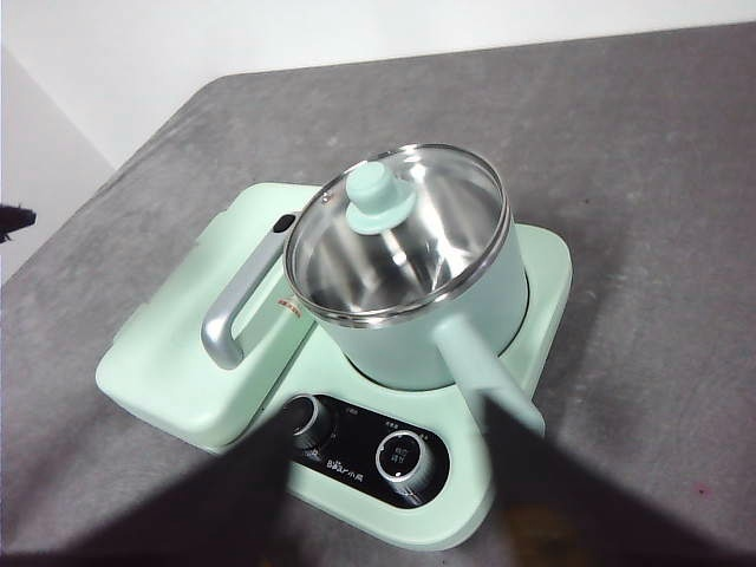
How should I move, left or right, to get my gripper in line with the small steamer at 408,301?
1: right 2: left
1: right

Measure the gap from the fingertips to the steel dials at 403,456.
1: 22 cm 2: 13 cm 3: 35 cm
1: 22 cm

